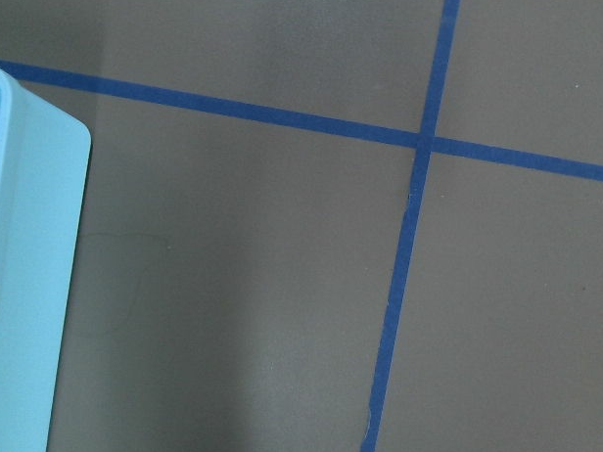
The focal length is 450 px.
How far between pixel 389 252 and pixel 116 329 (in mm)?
193

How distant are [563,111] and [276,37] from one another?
0.201 metres

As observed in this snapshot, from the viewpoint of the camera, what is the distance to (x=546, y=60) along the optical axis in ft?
1.005

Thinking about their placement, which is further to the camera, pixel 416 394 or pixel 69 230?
pixel 416 394

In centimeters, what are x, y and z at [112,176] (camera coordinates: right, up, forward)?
(-12.5, 3.3, 29.8)

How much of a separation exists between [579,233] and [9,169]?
0.347 meters

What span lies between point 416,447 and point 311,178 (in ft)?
0.676

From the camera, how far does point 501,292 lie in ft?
1.040

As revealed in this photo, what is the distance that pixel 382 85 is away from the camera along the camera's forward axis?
0.992ft

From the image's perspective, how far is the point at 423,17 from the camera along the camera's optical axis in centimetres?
30.0

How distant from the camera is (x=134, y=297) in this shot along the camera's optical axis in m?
0.305

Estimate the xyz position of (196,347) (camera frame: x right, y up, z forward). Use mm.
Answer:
(-72, -84, 310)

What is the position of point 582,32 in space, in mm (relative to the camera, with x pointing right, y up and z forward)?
(191, 131, 306)

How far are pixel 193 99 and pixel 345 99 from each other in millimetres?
100

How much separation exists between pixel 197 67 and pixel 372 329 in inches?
8.35

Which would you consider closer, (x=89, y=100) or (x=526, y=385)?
(x=89, y=100)

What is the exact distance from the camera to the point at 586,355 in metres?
0.324

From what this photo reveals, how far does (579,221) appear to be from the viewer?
31.6 centimetres

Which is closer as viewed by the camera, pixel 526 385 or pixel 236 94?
pixel 236 94

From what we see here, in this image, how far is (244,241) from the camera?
1.003 ft

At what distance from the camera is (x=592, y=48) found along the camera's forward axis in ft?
1.008
